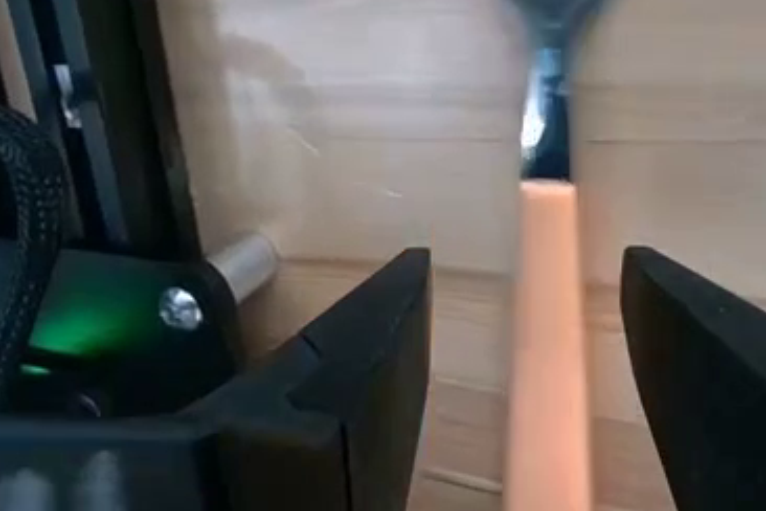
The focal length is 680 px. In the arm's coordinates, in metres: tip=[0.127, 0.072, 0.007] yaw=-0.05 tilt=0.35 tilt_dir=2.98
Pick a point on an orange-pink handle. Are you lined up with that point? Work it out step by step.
Orange-pink handle: pixel (551, 367)
Where the gripper would land: (559, 243)
Offset right in the picture ≈ 0.000 m
Offset up in the picture ≈ -0.026 m
Picture right, in the arm's axes = (cos(yaw), sin(yaw)) = (cos(-0.05), sin(-0.05)) = (0.999, -0.050)
Picture up, in the arm's axes = (-sin(yaw), cos(yaw)) = (0.050, 0.999)
Move = offset right × picture right + offset up × picture up = 0.000 × (0.999, -0.050) + (-0.026) × (0.050, 0.999) = (-0.001, -0.026) m
New position = tip + move = (0.127, 0.072) + (-0.001, -0.026) = (0.126, 0.046) m
Length of the move = √((-0.001)² + (-0.026)²) = 0.026 m
Lined up (within 0.02 m)? 0.026 ≥ 0.02, so no
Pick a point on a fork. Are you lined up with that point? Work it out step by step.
Fork: pixel (547, 137)
Where the gripper would land: (559, 243)
Offset right in the picture ≈ -0.003 m
Offset up in the picture ≈ 0.019 m
Picture right, in the arm's axes = (cos(yaw), sin(yaw)) = (cos(-0.05), sin(-0.05)) = (0.999, -0.050)
Picture up, in the arm's axes = (-sin(yaw), cos(yaw)) = (0.050, 0.999)
Move = offset right × picture right + offset up × picture up = -0.003 × (0.999, -0.050) + 0.019 × (0.050, 0.999) = (-0.002, 0.019) m
New position = tip + move = (0.127, 0.072) + (-0.002, 0.019) = (0.125, 0.091) m
Length of the move = √((-0.002)² + 0.019²) = 0.019 m
Lined up (within 0.02 m)? 0.019 < 0.02, so yes
